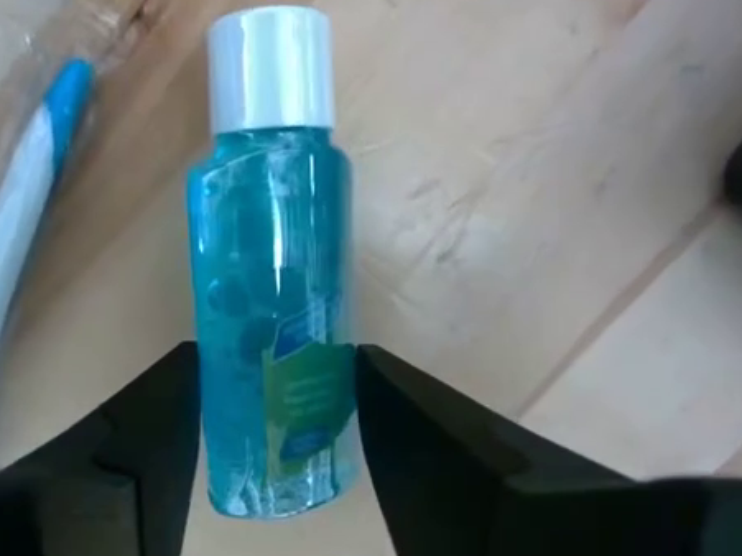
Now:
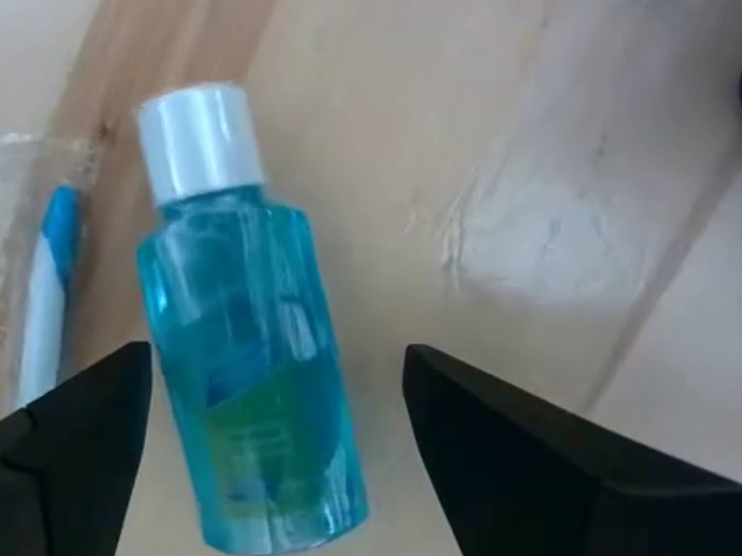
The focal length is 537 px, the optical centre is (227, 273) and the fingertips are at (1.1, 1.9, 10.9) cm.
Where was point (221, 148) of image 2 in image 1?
[301, 82]
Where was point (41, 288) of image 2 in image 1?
[33, 166]
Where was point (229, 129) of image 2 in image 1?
[313, 62]
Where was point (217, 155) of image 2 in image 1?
[296, 88]
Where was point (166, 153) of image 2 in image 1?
[243, 75]
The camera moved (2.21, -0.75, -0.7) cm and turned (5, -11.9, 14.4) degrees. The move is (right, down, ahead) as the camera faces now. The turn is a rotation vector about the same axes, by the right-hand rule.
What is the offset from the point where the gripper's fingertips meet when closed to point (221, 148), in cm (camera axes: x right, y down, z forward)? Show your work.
Match in image 1: (301, 82)
Lens distortion: small
Without the rotation = (301, 82) rotated by (-5, 11.9, -14.4) degrees = (369, 100)
Shift in x = 369 - 221 = 148 px
Pixels from centre = 369 - 227 = 142 px
Depth = (focal length * move right - pixels from centre * move ahead) / shift = (537 * 2.21 - 142 * (-0.7)) / 148 = (1186.77 - (-99.4)) / 148 = 1286.17 / 148 = 8.7 cm
Right of the camera = (x - centre x) * depth / focal length = (221 - 227) * 8.7 / 537 = -0.1 cm
Down from the camera = (y - centre y) * depth / focal length = (148 - 273) * 8.7 / 537 = -2.0 cm
From the fingertips = (right, down, depth) - fingertips = (-0.1, -2.0, 8.7) - (1.1, 1.9, 10.9) = (-1.2, -3.9, -2.2) cm
Is that point where the fingertips would close? no
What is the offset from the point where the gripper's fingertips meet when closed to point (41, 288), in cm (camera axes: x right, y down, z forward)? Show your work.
Match in image 1: (33, 166)
Lens distortion: small
Without the rotation = (33, 166) rotated by (-5, 11.9, -14.4) degrees = (139, 253)
Shift in x = 139 - 41 = 98 px
Pixels from centre = 139 - 227 = -88 px
Depth = (focal length * move right - pixels from centre * move ahead) / shift = (537 * 2.21 - (-88) * (-0.7)) / 98 = (1186.77 - 61.6) / 98 = 1125.17 / 98 = 11.5 cm
Right of the camera = (x - centre x) * depth / focal length = (41 - 227) * 11.5 / 537 = -4.0 cm
Down from the camera = (y - centre y) * depth / focal length = (288 - 273) * 11.5 / 537 = 0.3 cm
From the fingertips = (right, down, depth) - fingertips = (-4.0, 0.3, 11.5) - (1.1, 1.9, 10.9) = (-5.1, -1.6, 0.6) cm
Is that point where the fingertips would close? no
